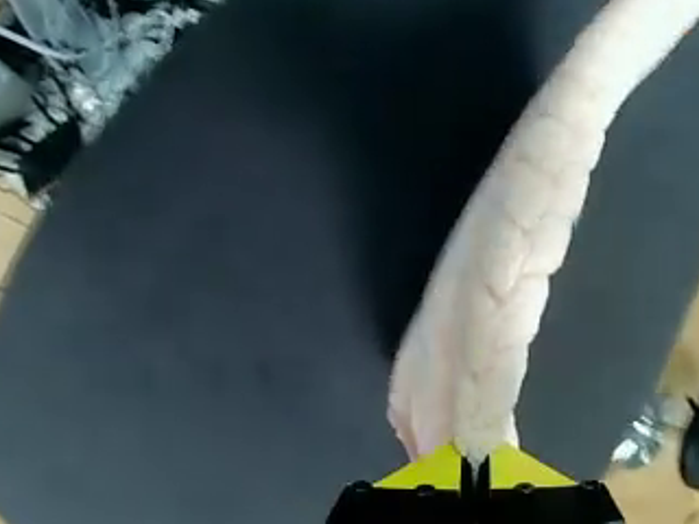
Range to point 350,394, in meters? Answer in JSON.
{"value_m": 0.419}

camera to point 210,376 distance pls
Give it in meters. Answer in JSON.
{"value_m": 0.404}

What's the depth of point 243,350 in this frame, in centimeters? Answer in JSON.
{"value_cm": 41.0}

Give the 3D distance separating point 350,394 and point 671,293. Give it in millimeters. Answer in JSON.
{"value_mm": 415}

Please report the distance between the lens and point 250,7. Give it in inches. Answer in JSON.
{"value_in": 17.0}

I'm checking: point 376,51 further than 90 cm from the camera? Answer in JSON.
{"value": false}

